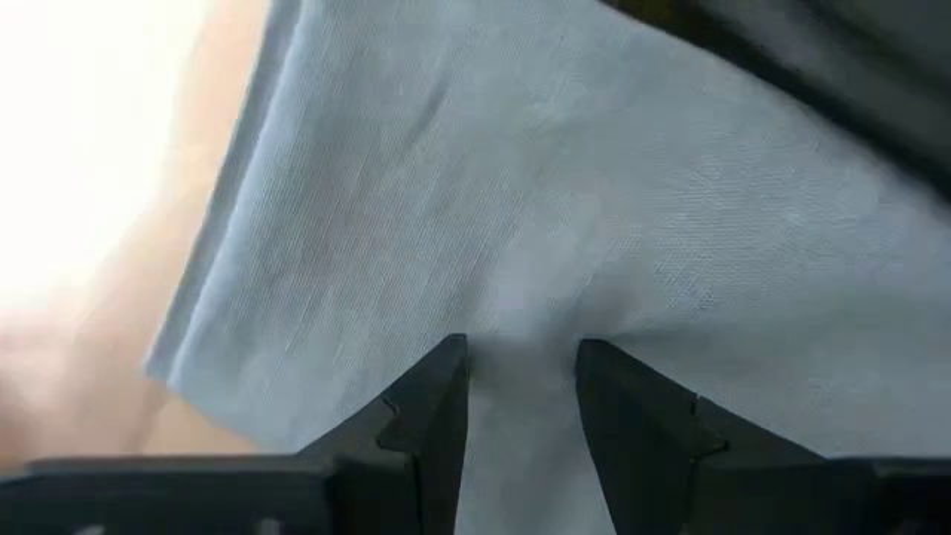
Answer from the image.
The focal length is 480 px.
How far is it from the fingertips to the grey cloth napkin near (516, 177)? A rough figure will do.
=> 0.04 metres
